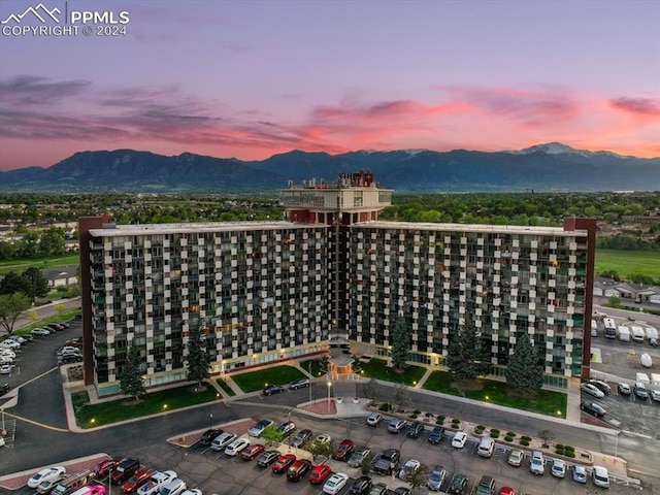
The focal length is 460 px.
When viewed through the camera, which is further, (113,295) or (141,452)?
(113,295)

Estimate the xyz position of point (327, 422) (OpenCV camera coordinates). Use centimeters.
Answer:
(-37, 2496, 6631)

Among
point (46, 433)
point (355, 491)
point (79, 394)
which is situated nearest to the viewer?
point (355, 491)

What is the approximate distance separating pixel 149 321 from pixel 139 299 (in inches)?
148

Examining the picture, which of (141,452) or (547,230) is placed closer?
(141,452)

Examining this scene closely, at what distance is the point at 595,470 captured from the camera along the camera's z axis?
52375 mm

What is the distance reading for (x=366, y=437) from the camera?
6203cm

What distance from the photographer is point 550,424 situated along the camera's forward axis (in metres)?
64.9

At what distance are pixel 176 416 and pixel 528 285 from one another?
5843 centimetres

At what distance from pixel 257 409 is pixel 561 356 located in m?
49.0

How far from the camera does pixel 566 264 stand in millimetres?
74125

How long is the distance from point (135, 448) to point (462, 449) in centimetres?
4126

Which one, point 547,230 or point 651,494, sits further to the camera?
point 547,230

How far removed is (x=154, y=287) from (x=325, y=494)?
4159 centimetres

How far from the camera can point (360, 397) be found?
243ft

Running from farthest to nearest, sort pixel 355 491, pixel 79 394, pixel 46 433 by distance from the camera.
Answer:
pixel 79 394 > pixel 46 433 > pixel 355 491

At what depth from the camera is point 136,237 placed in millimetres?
72062

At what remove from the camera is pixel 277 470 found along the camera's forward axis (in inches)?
2110

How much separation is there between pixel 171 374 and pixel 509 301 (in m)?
57.5

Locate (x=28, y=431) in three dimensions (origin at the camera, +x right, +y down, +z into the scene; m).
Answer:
(-40.15, 24.50, 61.81)

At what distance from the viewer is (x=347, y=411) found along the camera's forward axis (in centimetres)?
6931

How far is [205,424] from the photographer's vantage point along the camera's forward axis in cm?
6456

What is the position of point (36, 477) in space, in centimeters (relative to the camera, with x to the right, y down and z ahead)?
(-3171, 2491, 5019)
